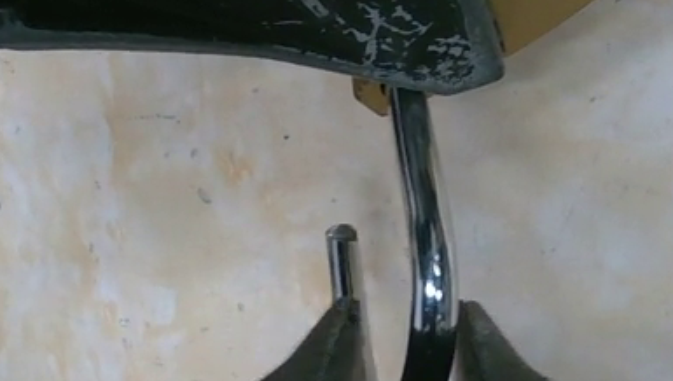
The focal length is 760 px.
Q: how far is the point at (226, 9) from the point at (189, 200) in real life
I need it in cm. No need to be exact. Answer in a sentence.
A: Between the point at (189, 200) and the point at (226, 9), the distance is 13 cm.
Q: In terms of distance to the camera, which is greater: the point at (659, 128) or the point at (464, 165)? Answer in a sentence.
A: Between the point at (659, 128) and the point at (464, 165), the object deeper in the scene is the point at (464, 165).
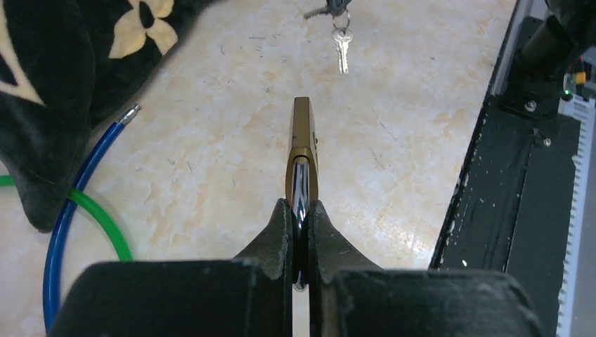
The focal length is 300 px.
Q: how far is the point at (389, 102) from the point at (147, 119) in real life
I need it in cm. No need to be exact. Answer in a sentence.
A: Between the point at (147, 119) and the point at (389, 102), the distance is 32 cm.
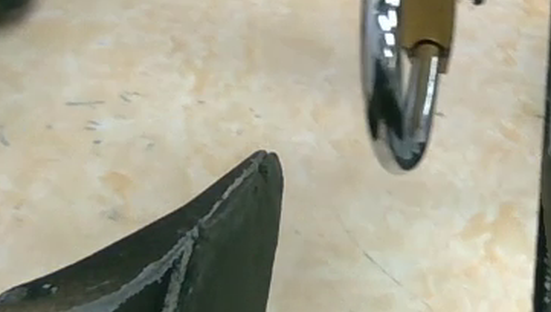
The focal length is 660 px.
Q: how far is the point at (393, 219) from the point at (101, 282) in real life
I need it in cm. No need to be exact. Answer in a sentence.
A: Between the point at (101, 282) and the point at (393, 219), the distance is 37 cm.
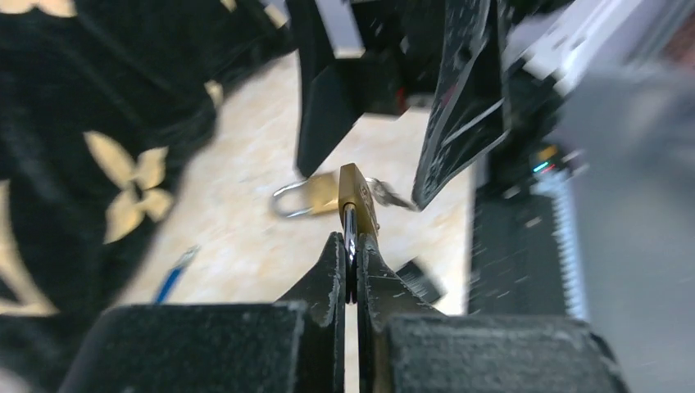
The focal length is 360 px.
Q: how far is the point at (413, 123) from the point at (526, 63) in real life
I need it in cm. No need to be exact. Answer in a sentence.
A: Between the point at (526, 63) and the point at (413, 123), the distance is 21 cm.
